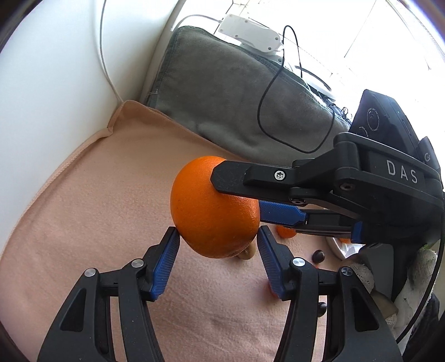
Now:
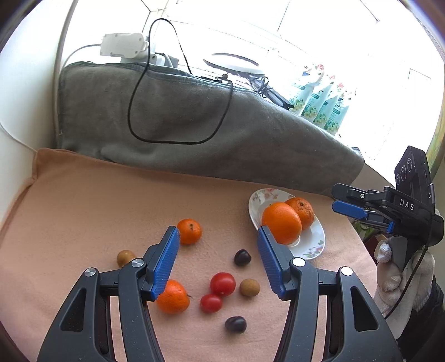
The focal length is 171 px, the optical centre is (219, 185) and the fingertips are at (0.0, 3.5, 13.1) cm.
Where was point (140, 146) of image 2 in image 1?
[249, 136]
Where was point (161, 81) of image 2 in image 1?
[293, 87]
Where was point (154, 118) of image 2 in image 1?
[273, 116]
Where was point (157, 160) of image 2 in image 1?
[260, 155]
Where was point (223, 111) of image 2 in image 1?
[326, 132]
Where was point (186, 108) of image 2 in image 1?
[302, 119]
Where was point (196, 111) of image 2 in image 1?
[307, 124]
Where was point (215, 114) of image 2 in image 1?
[317, 131]
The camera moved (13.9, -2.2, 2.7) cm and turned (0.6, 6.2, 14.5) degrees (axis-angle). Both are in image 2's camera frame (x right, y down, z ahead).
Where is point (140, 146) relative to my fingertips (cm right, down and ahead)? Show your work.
In image 1: (249, 136)
Lens distortion: too large to triangulate
Depth: about 28.5 cm
Right of the camera: about -14.4 cm
Down from the camera: about -7.1 cm
Offset = (right, down, depth) - fingertips = (-14.4, -7.1, 28.5) - (0.0, 3.5, 13.1) = (-14.4, -10.6, 15.4) cm
Between the fingers? no
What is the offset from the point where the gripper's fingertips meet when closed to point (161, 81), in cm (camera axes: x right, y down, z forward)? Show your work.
In image 1: (293, 87)
Lens distortion: too large to triangulate
Depth: about 21.3 cm
Right of the camera: about -8.7 cm
Down from the camera: about -15.6 cm
Offset = (right, down, depth) - fingertips = (-8.7, -15.6, 21.3) - (0.0, 3.5, 13.1) = (-8.7, -19.1, 8.2) cm
Between the fingers? no
